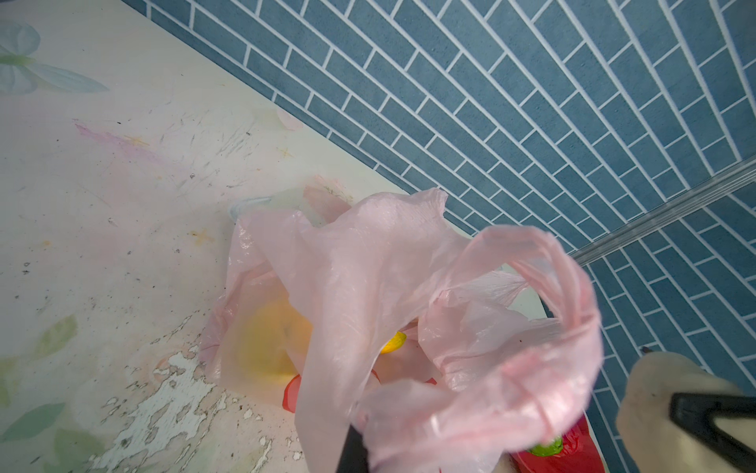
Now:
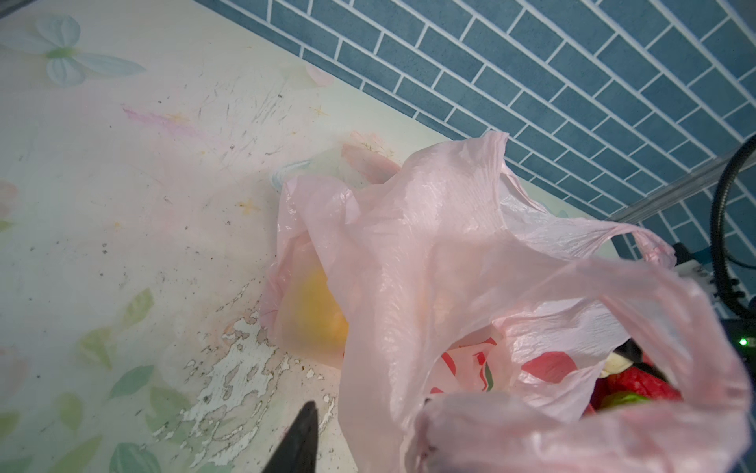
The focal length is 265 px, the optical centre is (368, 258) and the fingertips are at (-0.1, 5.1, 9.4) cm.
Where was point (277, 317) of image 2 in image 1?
[217, 352]
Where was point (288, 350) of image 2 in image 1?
[226, 387]
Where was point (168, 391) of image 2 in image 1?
[78, 433]
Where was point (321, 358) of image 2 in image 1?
[262, 395]
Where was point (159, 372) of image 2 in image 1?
[70, 412]
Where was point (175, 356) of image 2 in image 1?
[94, 392]
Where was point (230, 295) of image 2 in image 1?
[169, 326]
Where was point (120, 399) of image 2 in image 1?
[15, 443]
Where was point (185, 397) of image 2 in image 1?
[98, 441]
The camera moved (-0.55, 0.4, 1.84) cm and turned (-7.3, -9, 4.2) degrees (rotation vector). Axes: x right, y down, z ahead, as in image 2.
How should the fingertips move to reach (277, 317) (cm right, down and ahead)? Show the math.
Match in image 1: (217, 352)
Lens distortion: small
Without the rotation = (217, 352) rotated by (7.3, 9, -4.2) degrees = (277, 319)
Shift in y = 319 - 317 = 2 px, too small to triangulate
Estimated depth ~ 25.1 cm
Right of the camera ~ -8.6 cm
Down from the camera ~ 5.2 cm
Offset = (right, down, depth) - fingertips = (-8.6, 5.2, 25.1) - (-0.1, 5.1, 9.4) = (-8.5, 0.1, 15.7) cm
Would closing now pinch that exact spot? no
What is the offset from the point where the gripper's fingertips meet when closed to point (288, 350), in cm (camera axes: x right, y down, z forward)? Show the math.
Match in image 1: (226, 387)
Lens distortion: small
Without the rotation = (226, 387) rotated by (7.3, 9, -4.2) degrees = (289, 348)
Shift in y = 348 - 350 = -2 px, too small to triangulate
Estimated depth ~ 25.2 cm
Right of the camera ~ -7.6 cm
Down from the camera ~ 8.1 cm
Offset = (right, down, depth) - fingertips = (-7.6, 8.1, 25.2) - (-0.1, 5.1, 9.4) = (-7.5, 3.0, 15.8) cm
Would closing now pinch that exact spot? no
